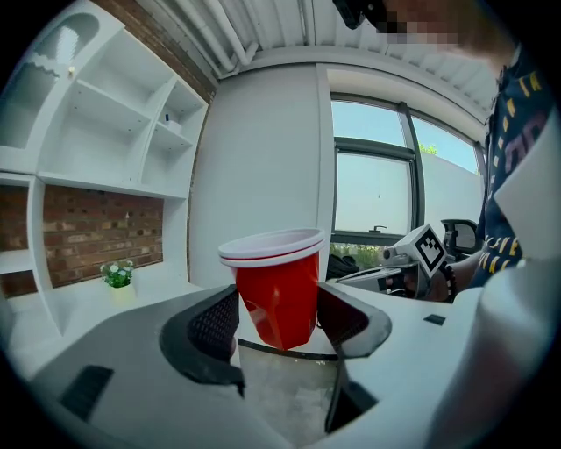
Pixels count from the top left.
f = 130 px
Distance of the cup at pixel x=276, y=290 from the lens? 8.7 cm or so.
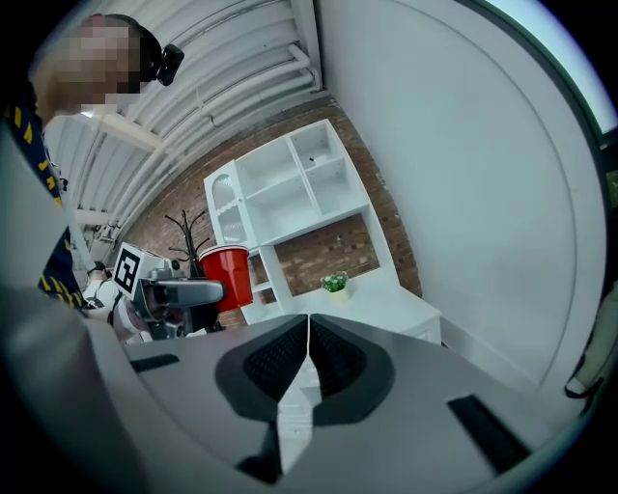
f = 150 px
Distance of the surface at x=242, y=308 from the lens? 88.8 cm or so.
